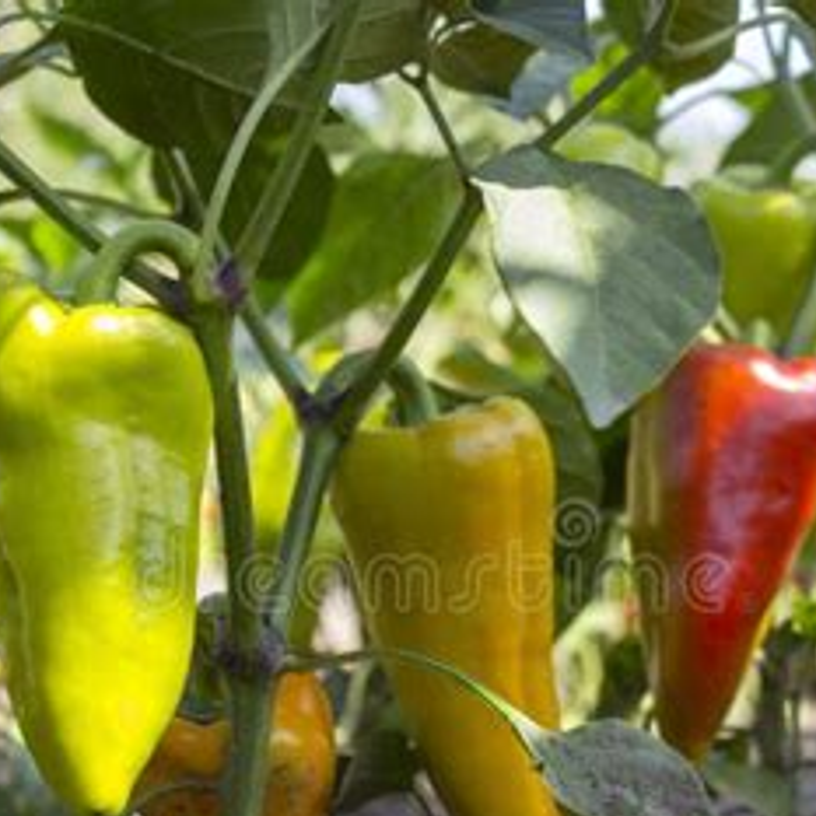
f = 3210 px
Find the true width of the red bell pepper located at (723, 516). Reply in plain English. Maybe 0.049 metres.
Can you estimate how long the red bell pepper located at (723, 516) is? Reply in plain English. It's about 0.111 metres long.
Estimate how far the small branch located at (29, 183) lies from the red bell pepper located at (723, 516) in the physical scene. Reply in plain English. About 0.239 metres.
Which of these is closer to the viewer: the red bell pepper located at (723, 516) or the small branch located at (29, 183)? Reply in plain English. That would be the small branch.
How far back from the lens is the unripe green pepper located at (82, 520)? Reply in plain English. Approximately 0.700 metres.
